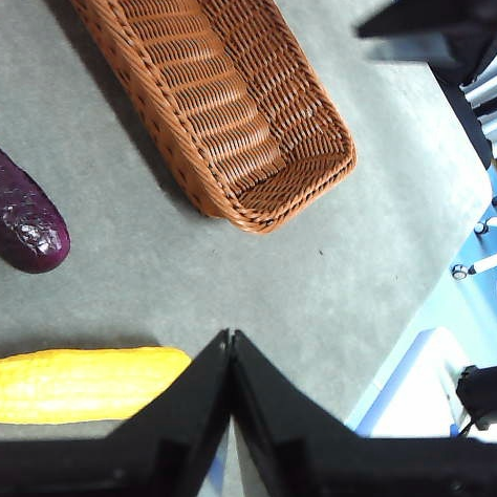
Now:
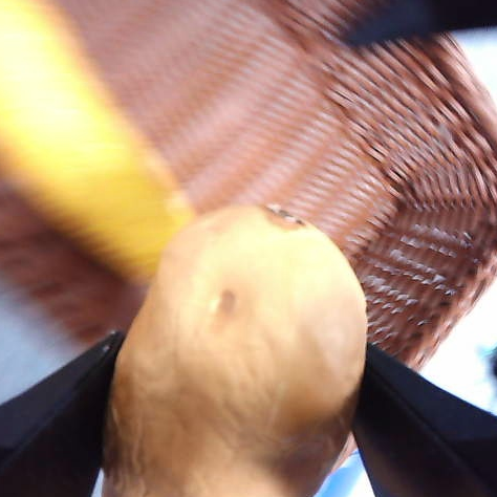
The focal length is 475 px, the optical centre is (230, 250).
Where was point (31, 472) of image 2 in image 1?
on the gripper
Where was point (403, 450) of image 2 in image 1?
on the gripper
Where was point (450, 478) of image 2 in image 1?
on the gripper
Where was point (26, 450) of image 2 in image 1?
on the gripper
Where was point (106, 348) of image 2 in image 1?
on the gripper
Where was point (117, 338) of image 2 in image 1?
on the gripper
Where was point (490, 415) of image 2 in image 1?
on the gripper
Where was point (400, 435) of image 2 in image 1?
on the gripper
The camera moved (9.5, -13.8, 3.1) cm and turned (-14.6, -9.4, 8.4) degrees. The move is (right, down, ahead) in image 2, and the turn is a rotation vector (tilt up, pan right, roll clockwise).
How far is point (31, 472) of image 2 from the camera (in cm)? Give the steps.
In image 1: it moves with the camera, so can't triangulate
Depth by eye ≈ 8.2 cm
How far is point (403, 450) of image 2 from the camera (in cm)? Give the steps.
In image 1: it moves with the camera, so can't triangulate
Depth by eye ≈ 9.3 cm
